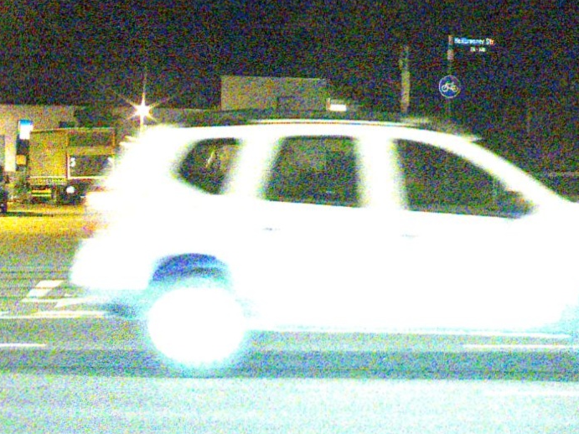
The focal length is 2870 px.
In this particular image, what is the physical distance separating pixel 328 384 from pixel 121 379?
53.0 inches

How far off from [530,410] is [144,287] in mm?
2868

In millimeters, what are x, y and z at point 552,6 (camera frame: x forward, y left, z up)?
(57474, -5273, 4205)

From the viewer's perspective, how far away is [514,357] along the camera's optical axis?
17640 millimetres

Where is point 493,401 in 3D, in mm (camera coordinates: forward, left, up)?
(16650, -1182, -1064)

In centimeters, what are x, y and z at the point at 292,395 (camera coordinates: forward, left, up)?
(1699, -2, -105)

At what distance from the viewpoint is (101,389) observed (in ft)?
57.0

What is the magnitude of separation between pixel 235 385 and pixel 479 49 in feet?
125

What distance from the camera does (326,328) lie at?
17821 mm

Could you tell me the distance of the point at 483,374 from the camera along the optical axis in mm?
18324

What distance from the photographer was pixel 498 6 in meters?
58.6

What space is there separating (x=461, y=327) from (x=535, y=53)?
4060cm

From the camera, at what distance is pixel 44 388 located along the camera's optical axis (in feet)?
56.6

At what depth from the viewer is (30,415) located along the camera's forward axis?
15.7 metres

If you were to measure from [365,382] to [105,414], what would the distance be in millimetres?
2559

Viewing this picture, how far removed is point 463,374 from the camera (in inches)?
724

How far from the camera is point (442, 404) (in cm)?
1657
